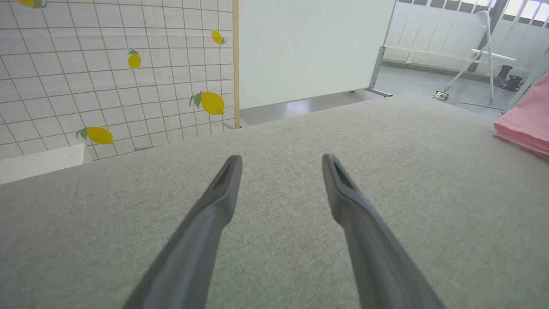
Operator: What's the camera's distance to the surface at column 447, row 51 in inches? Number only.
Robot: 101.3
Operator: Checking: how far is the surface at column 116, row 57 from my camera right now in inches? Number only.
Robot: 20.4
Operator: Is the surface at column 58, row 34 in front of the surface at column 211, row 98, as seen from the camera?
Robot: yes
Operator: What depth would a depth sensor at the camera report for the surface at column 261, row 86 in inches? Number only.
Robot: 40.0
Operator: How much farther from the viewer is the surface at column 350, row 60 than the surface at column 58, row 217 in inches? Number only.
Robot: 45.6
